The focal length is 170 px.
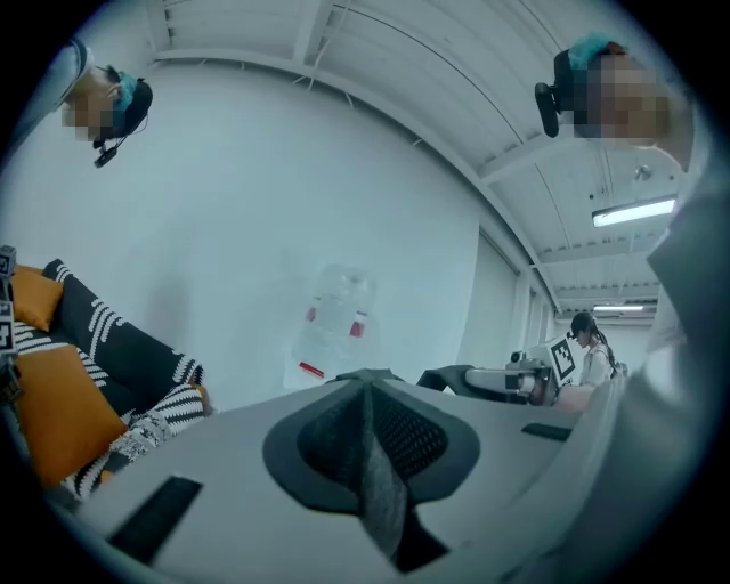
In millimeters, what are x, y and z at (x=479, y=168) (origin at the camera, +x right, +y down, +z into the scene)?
(1127, -1177, 1284)

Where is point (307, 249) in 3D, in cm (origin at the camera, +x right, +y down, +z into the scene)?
(-29.6, -20.3, 85.2)

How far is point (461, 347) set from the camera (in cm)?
141.7

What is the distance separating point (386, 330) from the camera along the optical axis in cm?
100.6

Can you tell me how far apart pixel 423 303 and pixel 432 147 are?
57.26 inches

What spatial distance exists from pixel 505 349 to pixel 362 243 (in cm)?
247.4

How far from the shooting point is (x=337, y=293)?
63.7 centimetres

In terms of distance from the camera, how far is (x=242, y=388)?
67.4 cm

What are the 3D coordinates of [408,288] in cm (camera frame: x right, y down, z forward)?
(28.8, -0.2, 109.0)

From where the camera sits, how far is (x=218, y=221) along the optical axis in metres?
0.673

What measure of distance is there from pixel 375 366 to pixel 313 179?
1.163 m

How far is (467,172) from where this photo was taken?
4.144ft

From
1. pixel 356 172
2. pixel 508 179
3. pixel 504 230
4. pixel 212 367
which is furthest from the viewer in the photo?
pixel 504 230

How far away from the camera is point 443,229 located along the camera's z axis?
1263 millimetres

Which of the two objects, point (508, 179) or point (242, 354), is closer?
point (242, 354)

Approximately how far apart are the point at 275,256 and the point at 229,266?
0.231 meters

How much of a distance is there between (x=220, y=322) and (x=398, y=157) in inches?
62.56

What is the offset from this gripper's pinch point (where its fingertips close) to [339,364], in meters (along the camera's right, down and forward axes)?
(-0.104, 0.240, 0.512)

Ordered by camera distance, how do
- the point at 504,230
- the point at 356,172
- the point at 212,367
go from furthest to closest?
the point at 504,230 → the point at 356,172 → the point at 212,367

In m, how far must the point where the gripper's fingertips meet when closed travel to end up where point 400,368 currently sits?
1.063

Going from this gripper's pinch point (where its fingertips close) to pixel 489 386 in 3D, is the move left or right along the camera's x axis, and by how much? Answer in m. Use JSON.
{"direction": "right", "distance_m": 0.157}

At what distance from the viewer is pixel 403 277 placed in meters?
1.076

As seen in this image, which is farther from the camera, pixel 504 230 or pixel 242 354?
pixel 504 230

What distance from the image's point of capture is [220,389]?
0.628 m

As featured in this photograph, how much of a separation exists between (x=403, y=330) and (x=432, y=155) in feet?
5.225

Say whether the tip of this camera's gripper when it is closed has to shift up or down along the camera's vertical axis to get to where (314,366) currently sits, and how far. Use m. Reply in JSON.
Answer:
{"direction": "down", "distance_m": 0.244}

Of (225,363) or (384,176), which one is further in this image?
(384,176)
